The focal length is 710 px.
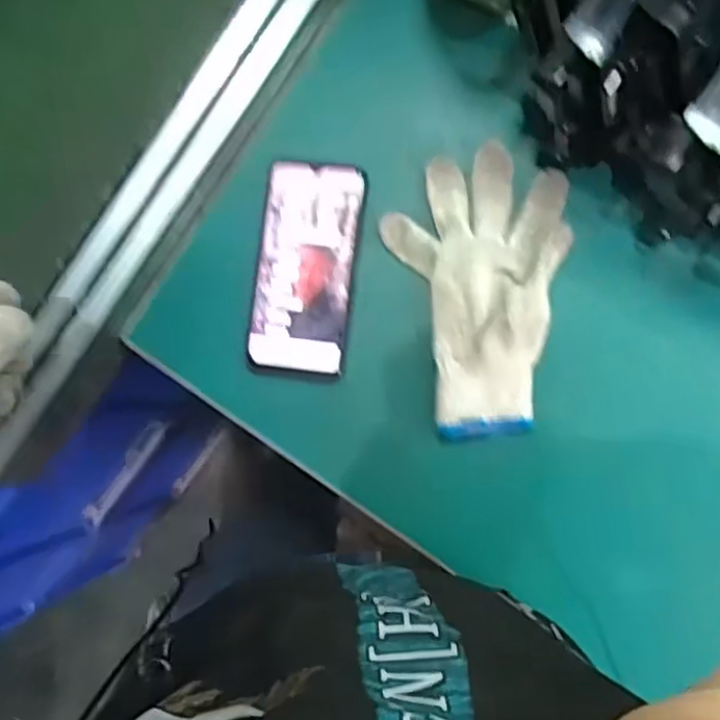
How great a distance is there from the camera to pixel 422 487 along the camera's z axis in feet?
1.834

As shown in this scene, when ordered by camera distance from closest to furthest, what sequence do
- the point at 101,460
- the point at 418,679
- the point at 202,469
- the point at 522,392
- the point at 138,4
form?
1. the point at 418,679
2. the point at 522,392
3. the point at 138,4
4. the point at 101,460
5. the point at 202,469

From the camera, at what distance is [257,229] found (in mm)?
553

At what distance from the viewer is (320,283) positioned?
1.782 feet

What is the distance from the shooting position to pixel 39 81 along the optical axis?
0.626 m

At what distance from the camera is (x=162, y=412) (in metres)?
1.046

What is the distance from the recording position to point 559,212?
0.525m

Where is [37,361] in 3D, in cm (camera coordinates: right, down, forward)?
(-23.6, 0.1, 52.6)

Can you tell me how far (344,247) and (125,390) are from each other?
0.490 m

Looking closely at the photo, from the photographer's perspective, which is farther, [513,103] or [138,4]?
[138,4]

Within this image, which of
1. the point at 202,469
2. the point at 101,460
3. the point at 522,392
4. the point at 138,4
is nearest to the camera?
the point at 522,392

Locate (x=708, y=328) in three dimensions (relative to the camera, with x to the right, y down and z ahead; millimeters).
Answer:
(266, -24, 537)

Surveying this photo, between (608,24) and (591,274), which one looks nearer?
(608,24)

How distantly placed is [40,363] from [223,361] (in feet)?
0.435

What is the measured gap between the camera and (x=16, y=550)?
0.876 meters

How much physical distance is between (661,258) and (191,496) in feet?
3.784

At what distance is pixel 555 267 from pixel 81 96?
448 mm

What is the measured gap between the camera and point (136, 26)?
25.41 inches

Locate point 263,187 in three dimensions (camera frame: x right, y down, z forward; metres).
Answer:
(-0.074, -0.133, 0.553)

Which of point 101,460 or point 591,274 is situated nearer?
point 591,274

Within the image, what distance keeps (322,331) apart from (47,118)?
331 millimetres

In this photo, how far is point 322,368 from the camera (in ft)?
1.767

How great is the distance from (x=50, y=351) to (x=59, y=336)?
0.013 meters
